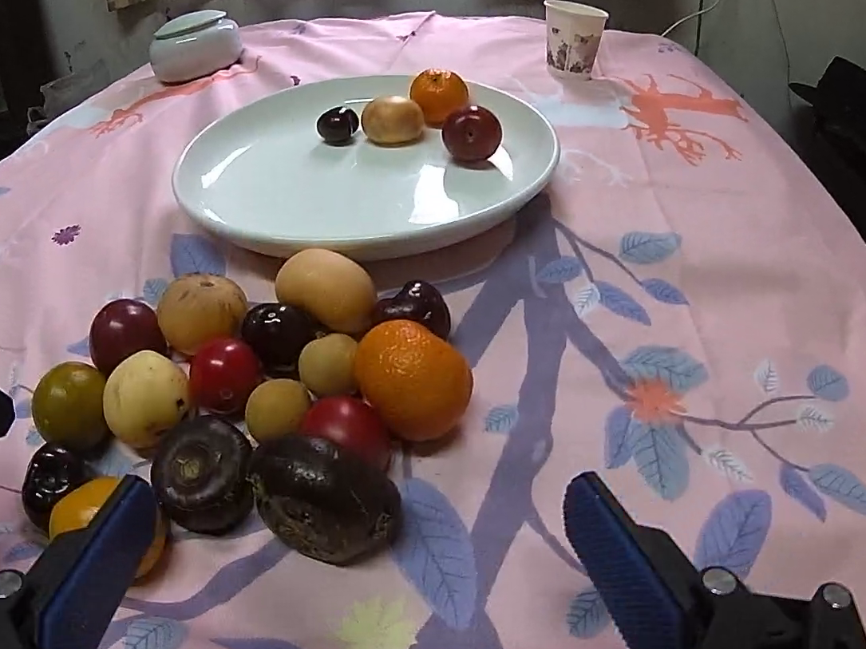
Shove the large orange located at (412, 379) away from the paper cup: does it go right or left in this picture?
left
If a gradient fades the image to black at its bottom edge, which of the paper cup or the wrinkled dark fruit located at (326, 497) would be dimmed more?
the wrinkled dark fruit
If the image were flipped left-to-right, on which side of the wrinkled dark fruit located at (326, 497) would the red plum be, right or left?
left
Trimming the image upward from its lower edge, which of the paper cup or the large orange located at (412, 379) is the first to be trimmed off?
the large orange
With one ping from a sonar on the camera, would it pick up the echo off the red plum before the one off the wrinkled dark fruit located at (326, 497)?
no
Drawing a vertical line through the red plum, how many of the wrinkled dark fruit located at (326, 497) and the red plum lie strictly to its right in the picture: one or none?
none
